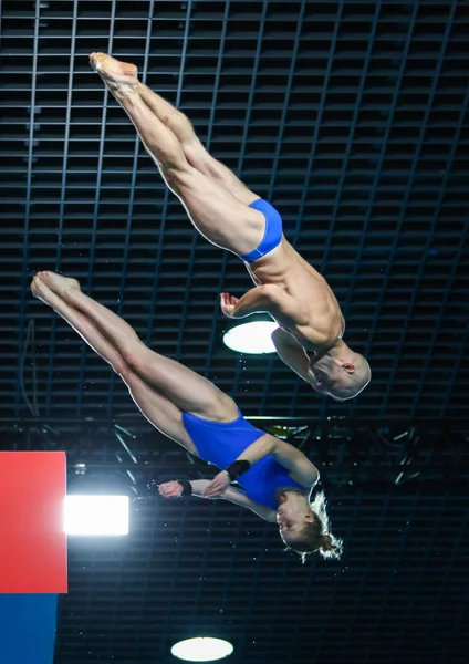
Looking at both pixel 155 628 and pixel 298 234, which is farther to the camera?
pixel 155 628

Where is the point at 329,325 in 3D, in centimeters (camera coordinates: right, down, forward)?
(45, -3, 1051)

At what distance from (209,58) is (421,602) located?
7.19 metres

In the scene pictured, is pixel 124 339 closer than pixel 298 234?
Yes

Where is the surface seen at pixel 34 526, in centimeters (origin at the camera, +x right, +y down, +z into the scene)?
(-97, 94, 1070)

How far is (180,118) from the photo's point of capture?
1017 cm

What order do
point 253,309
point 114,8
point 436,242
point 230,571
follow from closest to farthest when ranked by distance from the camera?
point 253,309
point 114,8
point 436,242
point 230,571

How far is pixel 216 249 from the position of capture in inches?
573

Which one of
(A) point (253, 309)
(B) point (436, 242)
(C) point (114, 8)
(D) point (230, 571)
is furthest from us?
(D) point (230, 571)

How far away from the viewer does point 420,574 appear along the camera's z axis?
18.5 metres

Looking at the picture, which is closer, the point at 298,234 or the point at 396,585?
the point at 298,234

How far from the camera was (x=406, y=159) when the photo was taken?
13.9 metres

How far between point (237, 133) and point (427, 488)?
12.1 ft

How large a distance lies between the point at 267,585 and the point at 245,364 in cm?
321

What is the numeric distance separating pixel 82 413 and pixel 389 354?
2307mm

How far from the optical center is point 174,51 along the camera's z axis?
42.0 feet

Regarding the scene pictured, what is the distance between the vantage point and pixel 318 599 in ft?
61.1

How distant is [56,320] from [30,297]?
38 cm

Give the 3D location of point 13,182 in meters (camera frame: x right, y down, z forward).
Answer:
(-1.37, -0.93, 13.66)

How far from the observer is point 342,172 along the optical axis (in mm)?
13938

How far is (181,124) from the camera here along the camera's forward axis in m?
10.2

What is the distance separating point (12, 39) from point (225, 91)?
4.40 feet

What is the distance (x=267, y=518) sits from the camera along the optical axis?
452 inches
